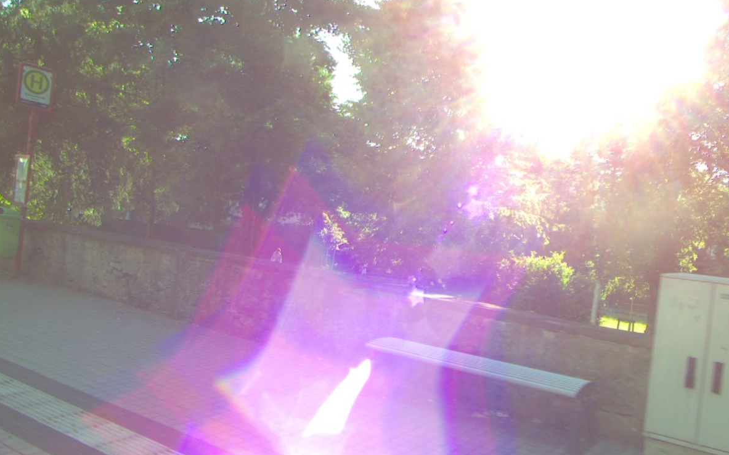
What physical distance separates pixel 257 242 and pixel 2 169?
5.56 metres

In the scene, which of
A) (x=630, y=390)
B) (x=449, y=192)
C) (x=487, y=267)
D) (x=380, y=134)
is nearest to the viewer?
(x=630, y=390)

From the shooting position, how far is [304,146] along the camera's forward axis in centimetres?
1003

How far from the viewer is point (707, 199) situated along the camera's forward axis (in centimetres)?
3041

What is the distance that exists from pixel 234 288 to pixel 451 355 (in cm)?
313

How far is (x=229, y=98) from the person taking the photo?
33.7 ft

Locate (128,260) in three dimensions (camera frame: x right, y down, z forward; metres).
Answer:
(-3.07, 0.43, 8.32)

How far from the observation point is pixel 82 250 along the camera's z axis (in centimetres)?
902

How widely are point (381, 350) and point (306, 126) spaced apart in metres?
5.45

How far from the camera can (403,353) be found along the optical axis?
4.85 meters

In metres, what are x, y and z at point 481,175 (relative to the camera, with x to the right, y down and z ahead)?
(3.94, -1.67, 20.09)

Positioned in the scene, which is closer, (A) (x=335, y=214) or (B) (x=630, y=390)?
(B) (x=630, y=390)

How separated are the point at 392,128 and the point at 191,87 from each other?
9340 mm

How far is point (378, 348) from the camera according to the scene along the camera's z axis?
4980mm

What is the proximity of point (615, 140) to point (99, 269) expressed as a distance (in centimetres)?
707

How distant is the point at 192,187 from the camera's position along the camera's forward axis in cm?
958

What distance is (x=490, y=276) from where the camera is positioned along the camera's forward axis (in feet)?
31.2

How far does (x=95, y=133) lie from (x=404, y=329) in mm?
9286

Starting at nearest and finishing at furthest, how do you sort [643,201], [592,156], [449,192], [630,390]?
[630,390]
[643,201]
[592,156]
[449,192]

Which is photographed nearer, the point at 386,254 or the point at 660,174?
the point at 660,174

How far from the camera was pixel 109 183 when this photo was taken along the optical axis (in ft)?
42.9

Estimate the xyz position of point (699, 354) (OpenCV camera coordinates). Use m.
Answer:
(2.16, 0.79, 3.71)

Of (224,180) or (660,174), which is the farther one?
(224,180)
